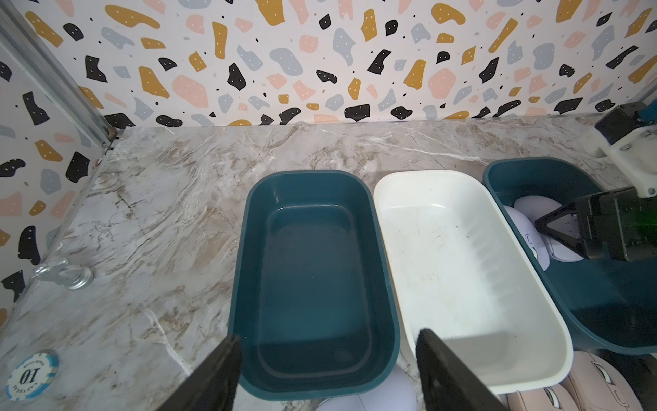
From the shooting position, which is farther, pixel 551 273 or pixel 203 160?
pixel 203 160

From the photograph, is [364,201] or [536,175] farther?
[536,175]

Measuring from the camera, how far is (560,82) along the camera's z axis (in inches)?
19.38

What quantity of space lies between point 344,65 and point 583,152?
0.50 metres

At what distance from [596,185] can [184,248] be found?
58.8 centimetres

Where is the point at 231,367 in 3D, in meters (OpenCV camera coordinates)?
(-0.034, 0.053, 0.086)

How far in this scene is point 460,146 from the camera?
0.46 metres

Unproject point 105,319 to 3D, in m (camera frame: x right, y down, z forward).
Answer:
(-0.265, 0.119, 0.278)

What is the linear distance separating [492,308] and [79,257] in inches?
21.93

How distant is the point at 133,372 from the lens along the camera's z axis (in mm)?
252

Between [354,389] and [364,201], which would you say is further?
[364,201]

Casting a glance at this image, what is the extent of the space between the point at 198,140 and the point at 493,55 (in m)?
0.59

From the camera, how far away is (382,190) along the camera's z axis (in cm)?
32.4

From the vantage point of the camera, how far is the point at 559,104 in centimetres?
53.3

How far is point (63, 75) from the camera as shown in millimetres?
383

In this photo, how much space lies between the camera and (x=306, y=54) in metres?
0.41

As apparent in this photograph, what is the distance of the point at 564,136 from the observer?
0.48 meters

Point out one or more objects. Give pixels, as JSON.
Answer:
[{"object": "metal ring", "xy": [68, 276]}]
